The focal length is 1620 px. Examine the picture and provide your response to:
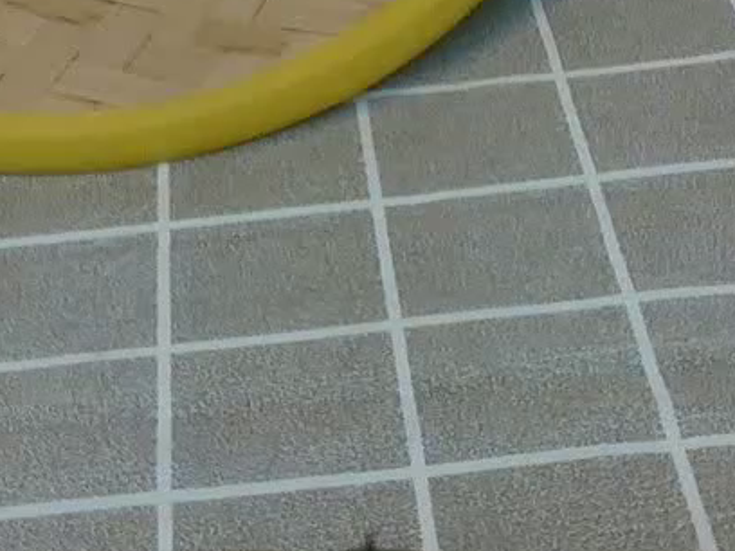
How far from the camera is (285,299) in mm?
340

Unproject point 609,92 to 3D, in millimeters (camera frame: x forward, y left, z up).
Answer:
(386, -57, 43)

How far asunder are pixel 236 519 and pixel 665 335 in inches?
3.69

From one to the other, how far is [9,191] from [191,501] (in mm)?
107

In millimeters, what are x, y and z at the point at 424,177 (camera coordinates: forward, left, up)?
(366, -13, 22)

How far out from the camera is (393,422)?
0.313 m

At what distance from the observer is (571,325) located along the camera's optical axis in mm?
330

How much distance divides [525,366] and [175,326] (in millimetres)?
73

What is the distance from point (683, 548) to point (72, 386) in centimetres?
12.3

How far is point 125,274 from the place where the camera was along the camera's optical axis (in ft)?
1.145

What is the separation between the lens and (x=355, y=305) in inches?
13.26

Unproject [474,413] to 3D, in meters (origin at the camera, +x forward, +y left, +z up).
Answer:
(0.313, -0.020, -0.026)

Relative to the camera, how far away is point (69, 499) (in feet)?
0.993

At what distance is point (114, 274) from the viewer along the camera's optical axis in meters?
0.349

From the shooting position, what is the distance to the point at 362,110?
38.7 cm

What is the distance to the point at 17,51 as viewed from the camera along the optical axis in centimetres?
40.1
